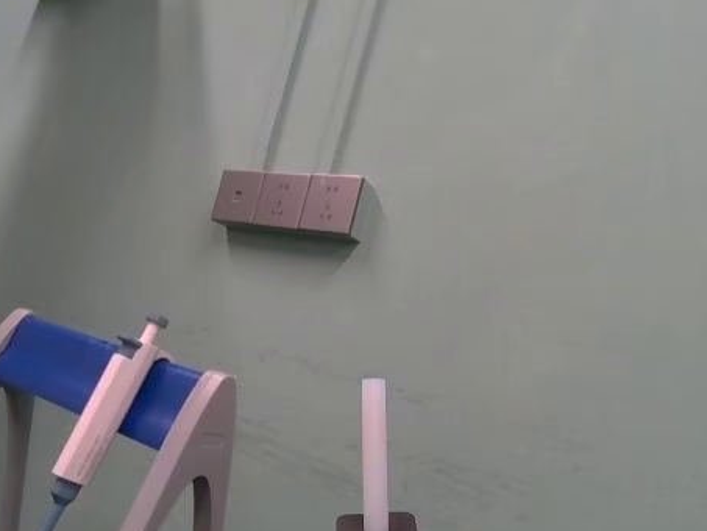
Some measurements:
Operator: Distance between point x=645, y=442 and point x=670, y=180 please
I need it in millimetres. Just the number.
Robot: 299
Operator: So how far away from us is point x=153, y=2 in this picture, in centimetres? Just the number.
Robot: 128.6
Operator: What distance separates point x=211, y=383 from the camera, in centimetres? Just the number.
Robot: 46.6
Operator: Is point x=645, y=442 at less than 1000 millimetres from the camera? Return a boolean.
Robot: True
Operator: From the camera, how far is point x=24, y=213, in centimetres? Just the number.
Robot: 132.1
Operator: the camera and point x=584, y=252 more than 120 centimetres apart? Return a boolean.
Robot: False
